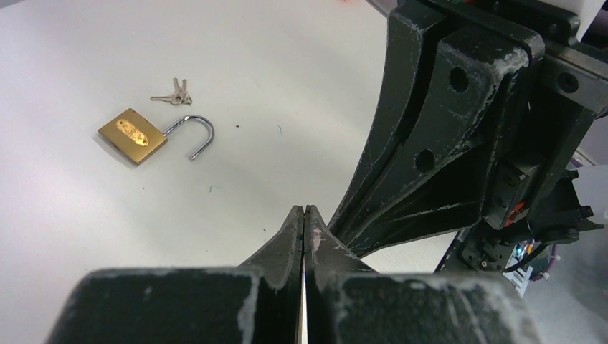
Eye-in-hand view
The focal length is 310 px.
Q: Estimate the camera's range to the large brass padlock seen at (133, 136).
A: 393 millimeters.
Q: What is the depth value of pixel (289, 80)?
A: 514 millimeters.
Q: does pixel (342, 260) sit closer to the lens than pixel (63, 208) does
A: Yes.
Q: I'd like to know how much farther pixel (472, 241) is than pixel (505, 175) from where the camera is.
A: 352 millimeters.
